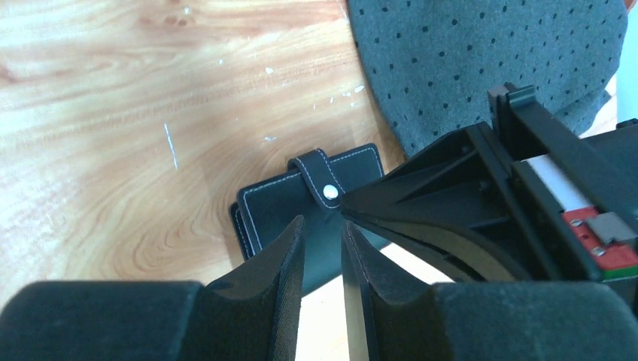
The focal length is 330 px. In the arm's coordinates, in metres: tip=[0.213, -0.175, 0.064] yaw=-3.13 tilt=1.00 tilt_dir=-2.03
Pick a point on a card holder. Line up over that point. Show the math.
Card holder: at (302, 192)
Going straight down, the gripper lands at: (281, 214)
Offset right in the image ~ 0.012 m
Offset up in the image ~ 0.012 m
Image right, in the arm's axes = (cos(yaw), sin(yaw)) = (cos(-3.13), sin(-3.13)) = (-1.000, -0.012)
Image up, in the arm's axes = (-sin(yaw), cos(yaw)) = (0.012, -1.000)
Move = offset right * image right + offset up * image up = 0.012 * (-1.000, -0.012) + 0.012 * (0.012, -1.000) = (-0.012, -0.012) m
New position = tip + move = (0.213, -0.175) + (-0.012, -0.012) = (0.201, -0.187) m
Length of the move = sqrt((-0.012)**2 + (-0.012)**2) = 0.017 m
Lined up before moving (within 0.02 m)? 0.017 < 0.02, so yes
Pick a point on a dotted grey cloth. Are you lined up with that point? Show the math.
Dotted grey cloth: at (444, 49)
Going straight down, the gripper lands at: (281, 214)
Offset right in the image ~ 0.131 m
Offset up in the image ~ 0.120 m
Image right, in the arm's axes = (cos(yaw), sin(yaw)) = (cos(-3.13), sin(-3.13)) = (-1.000, -0.012)
Image up, in the arm's axes = (-sin(yaw), cos(yaw)) = (0.012, -1.000)
Move = offset right * image right + offset up * image up = 0.131 * (-1.000, -0.012) + 0.120 * (0.012, -1.000) = (-0.130, -0.122) m
New position = tip + move = (0.213, -0.175) + (-0.130, -0.122) = (0.083, -0.297) m
Length of the move = sqrt((-0.130)**2 + (-0.122)**2) = 0.178 m
Lined up (within 0.02 m)? 0.178 >= 0.02, so no
